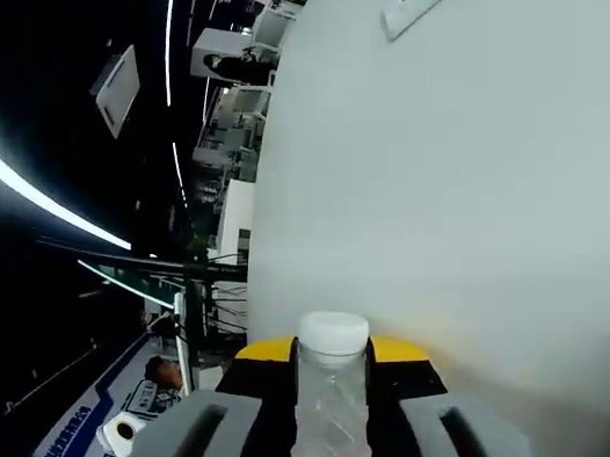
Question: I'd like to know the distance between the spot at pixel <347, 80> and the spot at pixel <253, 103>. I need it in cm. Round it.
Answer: Just about 285cm.

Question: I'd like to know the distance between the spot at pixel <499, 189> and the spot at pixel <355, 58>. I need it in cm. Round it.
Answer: Just about 18cm.

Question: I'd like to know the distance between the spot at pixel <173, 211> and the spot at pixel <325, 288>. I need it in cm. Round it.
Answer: Just about 515cm.

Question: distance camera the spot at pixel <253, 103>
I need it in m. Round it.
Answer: 2.61m from the camera.

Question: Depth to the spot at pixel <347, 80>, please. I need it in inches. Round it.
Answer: 8in.

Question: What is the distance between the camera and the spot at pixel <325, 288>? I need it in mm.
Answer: Roughly 184mm from the viewpoint.

